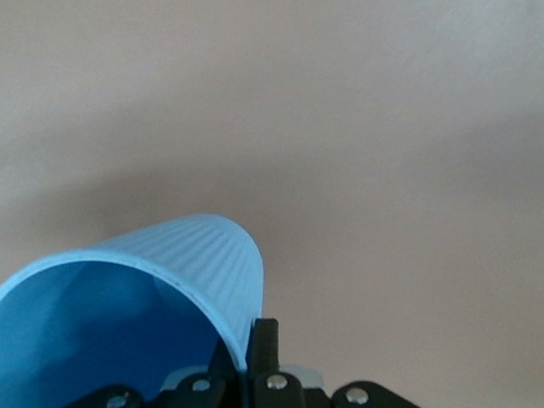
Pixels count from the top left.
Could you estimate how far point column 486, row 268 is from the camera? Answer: 491 millimetres.
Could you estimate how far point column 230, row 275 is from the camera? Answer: 175 millimetres.
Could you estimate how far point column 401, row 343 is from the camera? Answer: 525 millimetres.
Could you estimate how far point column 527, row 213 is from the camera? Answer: 472 millimetres.
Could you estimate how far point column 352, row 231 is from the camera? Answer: 504 millimetres.
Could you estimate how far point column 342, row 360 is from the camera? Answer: 540 millimetres.
